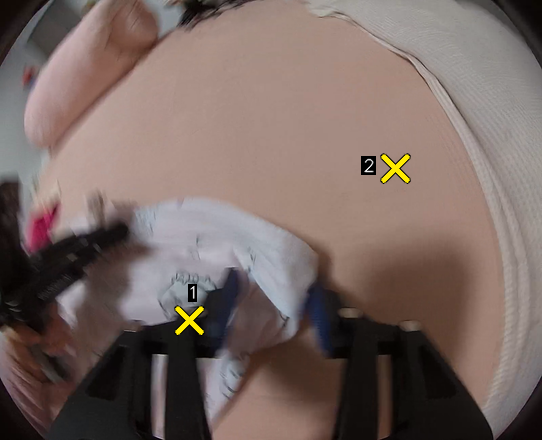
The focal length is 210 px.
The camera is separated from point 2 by 6.7 inches.
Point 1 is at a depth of 2.9 inches.
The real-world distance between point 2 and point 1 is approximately 8.0 inches.
